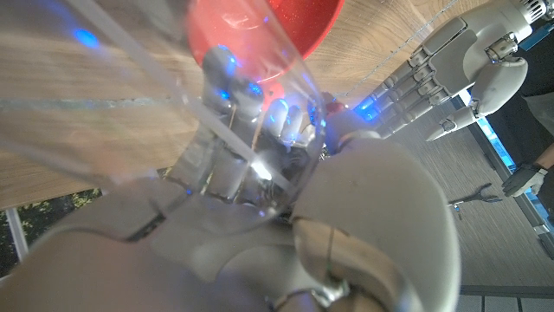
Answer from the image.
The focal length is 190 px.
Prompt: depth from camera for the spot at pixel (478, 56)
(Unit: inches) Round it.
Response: 11 inches

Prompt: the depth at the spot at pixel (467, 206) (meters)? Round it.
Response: 1.52 meters

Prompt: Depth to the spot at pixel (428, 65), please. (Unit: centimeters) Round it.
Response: 30 centimeters

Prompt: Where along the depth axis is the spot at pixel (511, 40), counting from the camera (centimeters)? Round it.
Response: 25 centimeters

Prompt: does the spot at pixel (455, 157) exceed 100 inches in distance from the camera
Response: No

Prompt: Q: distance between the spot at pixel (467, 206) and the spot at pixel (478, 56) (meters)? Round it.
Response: 1.79 meters

